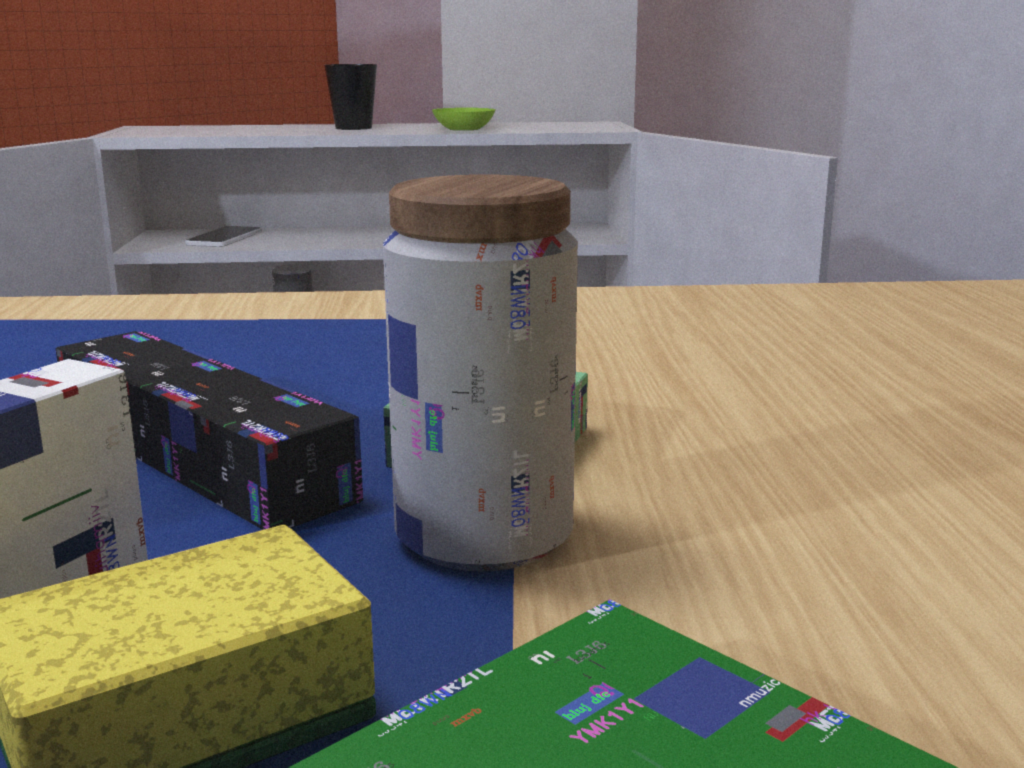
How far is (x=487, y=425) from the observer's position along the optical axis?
368 mm

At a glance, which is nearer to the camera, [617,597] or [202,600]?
[202,600]

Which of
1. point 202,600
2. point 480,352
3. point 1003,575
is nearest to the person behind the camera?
point 202,600

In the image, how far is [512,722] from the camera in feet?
0.868

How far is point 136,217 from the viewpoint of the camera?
71.52 inches

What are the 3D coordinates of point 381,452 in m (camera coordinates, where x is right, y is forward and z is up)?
(-0.061, 0.503, -0.032)

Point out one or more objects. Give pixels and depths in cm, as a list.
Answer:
- box [232,432]: 42.3 cm

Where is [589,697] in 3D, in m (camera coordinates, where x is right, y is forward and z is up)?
(0.020, 0.274, -0.080)

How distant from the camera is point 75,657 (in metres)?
0.269

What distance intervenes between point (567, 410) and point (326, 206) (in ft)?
5.156

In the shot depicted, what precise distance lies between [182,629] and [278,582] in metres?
0.032

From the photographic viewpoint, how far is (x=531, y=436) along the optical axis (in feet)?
1.227

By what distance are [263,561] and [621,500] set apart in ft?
0.589

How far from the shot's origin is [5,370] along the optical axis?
627mm

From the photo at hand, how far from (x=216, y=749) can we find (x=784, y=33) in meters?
2.931

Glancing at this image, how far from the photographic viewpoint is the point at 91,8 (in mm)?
3299

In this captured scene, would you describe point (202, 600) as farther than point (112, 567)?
No

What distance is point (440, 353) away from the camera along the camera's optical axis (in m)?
0.362
